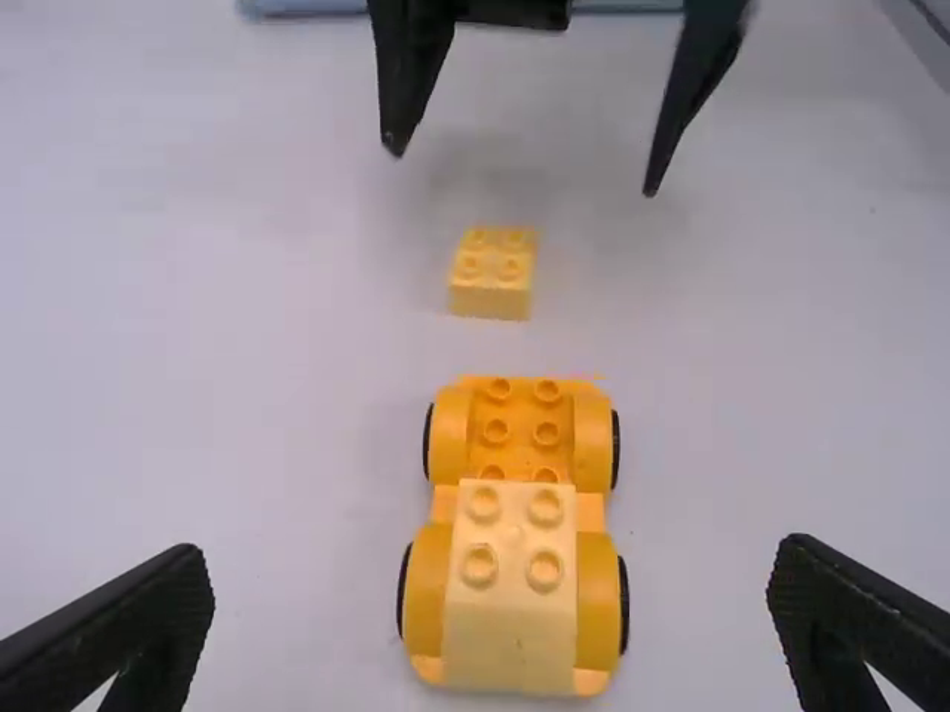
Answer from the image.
Pushing the yellow studded plastic block near <493, 267> to the pale yellow block near <509, 623> moves it, in depth from the camera, closer
the on-screen vertical direction for getting the pale yellow block near <509, 623> to the yellow studded plastic block near <493, 267> is up
